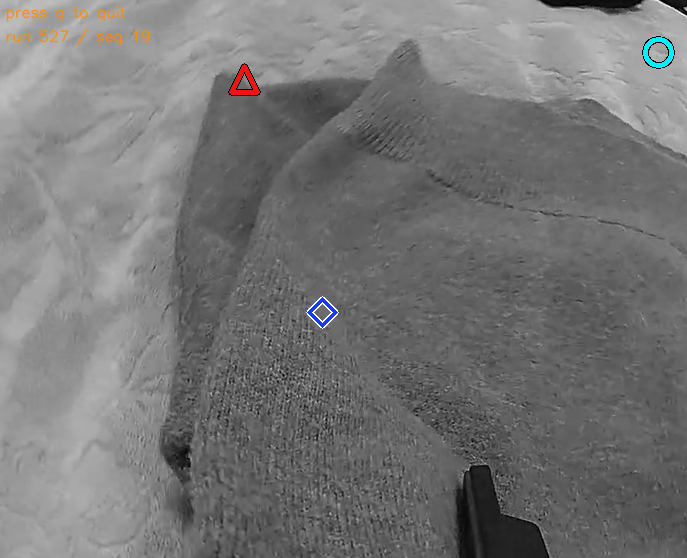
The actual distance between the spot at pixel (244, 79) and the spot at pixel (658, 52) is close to 13.8 inches.
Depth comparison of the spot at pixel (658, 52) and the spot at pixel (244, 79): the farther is the spot at pixel (658, 52).
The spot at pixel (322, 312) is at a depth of 5.5 inches.
